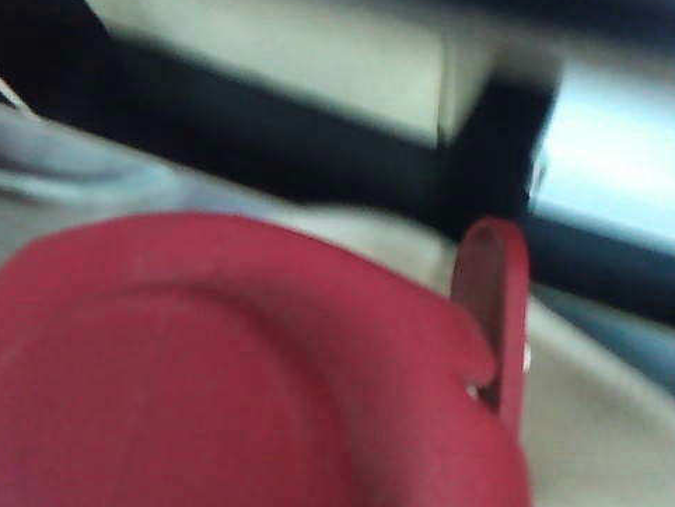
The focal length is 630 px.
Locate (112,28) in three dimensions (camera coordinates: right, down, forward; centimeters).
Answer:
(-5.3, -5.4, 15.2)

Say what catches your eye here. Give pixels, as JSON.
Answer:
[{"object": "cap", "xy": [205, 405]}]

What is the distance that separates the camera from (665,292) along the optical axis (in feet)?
0.388

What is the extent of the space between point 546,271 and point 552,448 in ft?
0.106

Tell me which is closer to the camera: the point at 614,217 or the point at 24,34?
the point at 614,217

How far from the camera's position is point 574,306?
0.121 meters

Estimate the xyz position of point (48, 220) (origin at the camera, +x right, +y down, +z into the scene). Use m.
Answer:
(-0.082, -0.009, 0.182)

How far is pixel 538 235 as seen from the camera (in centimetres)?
12.4

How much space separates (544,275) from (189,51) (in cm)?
9.2

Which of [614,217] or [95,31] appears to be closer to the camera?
[614,217]

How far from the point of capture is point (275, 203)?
0.135 m

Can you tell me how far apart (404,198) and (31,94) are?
0.302 feet

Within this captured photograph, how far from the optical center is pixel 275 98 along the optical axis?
0.144m

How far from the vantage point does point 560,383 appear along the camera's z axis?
11.8 cm

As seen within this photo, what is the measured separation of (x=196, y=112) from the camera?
0.146 meters

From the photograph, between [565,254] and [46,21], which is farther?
[46,21]

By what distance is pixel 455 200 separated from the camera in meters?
0.130

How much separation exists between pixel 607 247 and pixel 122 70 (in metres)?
0.115
